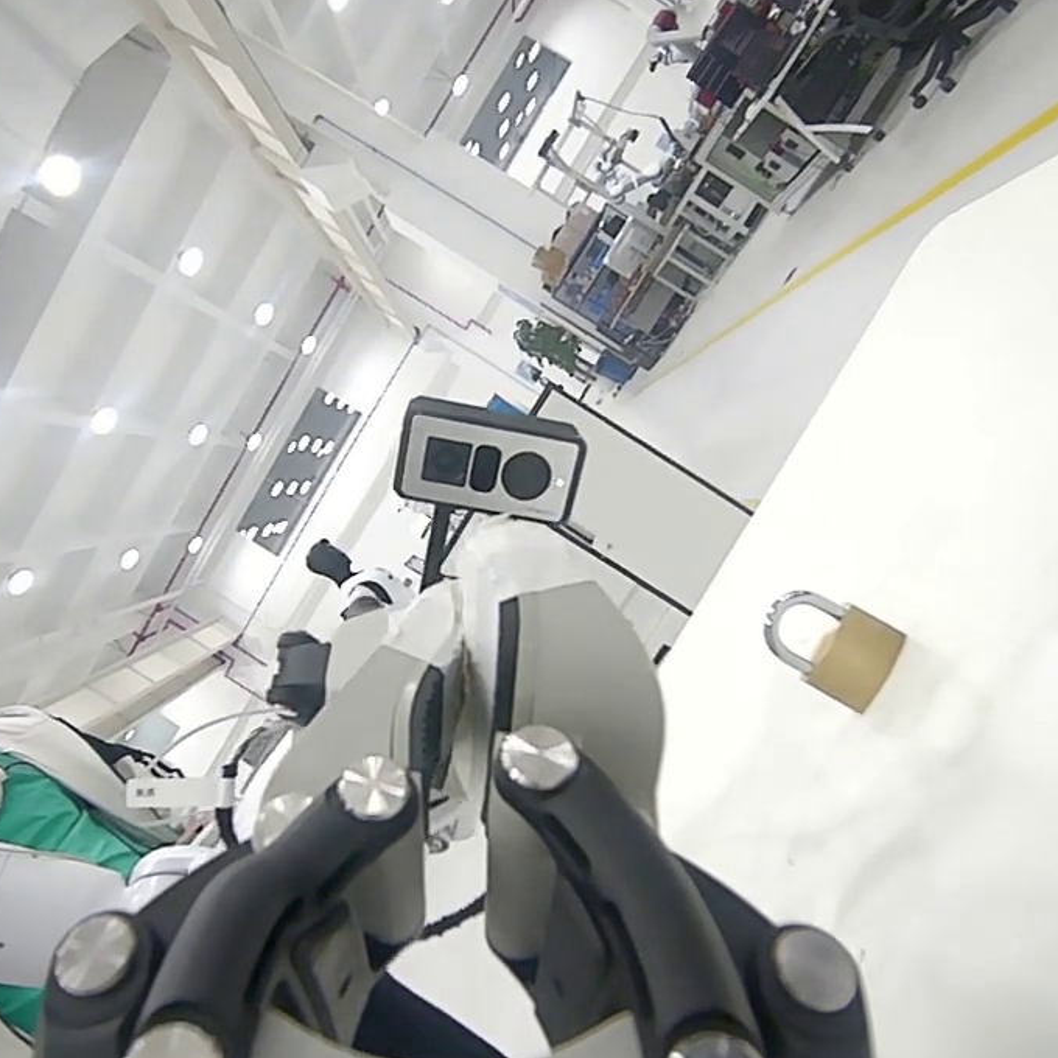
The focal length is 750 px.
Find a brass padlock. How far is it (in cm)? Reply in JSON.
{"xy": [853, 648], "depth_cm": 35.0}
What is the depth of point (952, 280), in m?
0.518
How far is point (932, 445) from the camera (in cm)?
42.4
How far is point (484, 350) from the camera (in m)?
6.256
